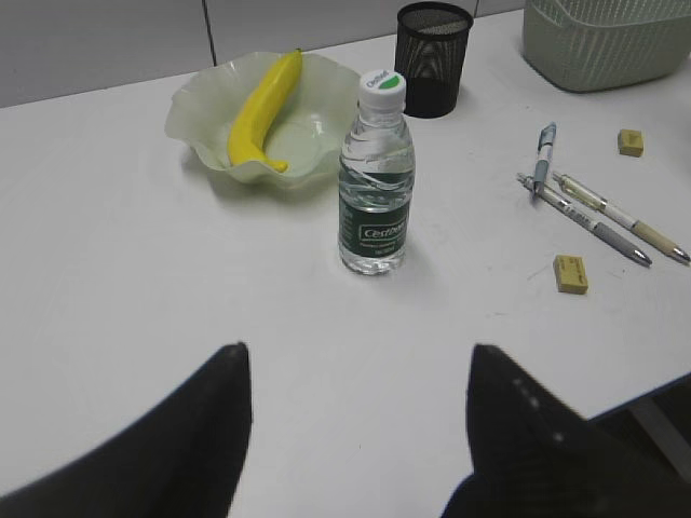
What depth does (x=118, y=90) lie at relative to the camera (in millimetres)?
653

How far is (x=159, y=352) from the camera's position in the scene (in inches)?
15.90

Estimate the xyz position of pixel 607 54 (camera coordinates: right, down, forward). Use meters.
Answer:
(0.293, -0.207, 0.601)

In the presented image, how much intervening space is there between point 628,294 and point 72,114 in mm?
605

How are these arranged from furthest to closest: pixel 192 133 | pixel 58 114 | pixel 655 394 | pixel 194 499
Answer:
pixel 58 114, pixel 192 133, pixel 655 394, pixel 194 499

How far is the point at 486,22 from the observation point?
79.2 centimetres

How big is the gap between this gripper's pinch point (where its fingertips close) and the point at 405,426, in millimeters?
267

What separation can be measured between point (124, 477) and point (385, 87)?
0.32 meters

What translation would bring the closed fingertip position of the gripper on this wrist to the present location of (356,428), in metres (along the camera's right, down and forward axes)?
(0.005, 0.099, 0.244)

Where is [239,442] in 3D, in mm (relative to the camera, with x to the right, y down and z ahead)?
(-22, 42, 109)

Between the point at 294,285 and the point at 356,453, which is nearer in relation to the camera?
the point at 356,453

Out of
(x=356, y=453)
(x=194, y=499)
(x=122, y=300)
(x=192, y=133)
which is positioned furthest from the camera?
(x=192, y=133)

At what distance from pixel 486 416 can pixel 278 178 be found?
1.336ft

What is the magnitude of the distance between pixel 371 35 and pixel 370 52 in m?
0.04

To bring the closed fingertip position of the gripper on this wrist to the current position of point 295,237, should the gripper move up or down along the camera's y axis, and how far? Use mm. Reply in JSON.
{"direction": "up", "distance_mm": 32}

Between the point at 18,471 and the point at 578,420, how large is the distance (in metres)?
0.38

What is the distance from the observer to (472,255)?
47.4 centimetres

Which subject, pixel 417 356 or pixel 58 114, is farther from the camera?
pixel 58 114

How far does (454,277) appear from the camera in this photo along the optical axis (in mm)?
455

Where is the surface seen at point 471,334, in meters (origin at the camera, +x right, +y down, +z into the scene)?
(0.098, 0.075, 0.417)

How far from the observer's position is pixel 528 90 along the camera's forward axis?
0.66 meters

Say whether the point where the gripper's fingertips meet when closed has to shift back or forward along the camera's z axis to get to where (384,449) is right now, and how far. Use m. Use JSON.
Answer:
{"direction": "forward", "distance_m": 0.234}

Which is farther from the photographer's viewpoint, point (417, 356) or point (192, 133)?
point (192, 133)

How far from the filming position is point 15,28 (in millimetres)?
574

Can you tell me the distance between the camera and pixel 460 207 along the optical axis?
51.6 cm

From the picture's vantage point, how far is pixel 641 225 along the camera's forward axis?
490mm
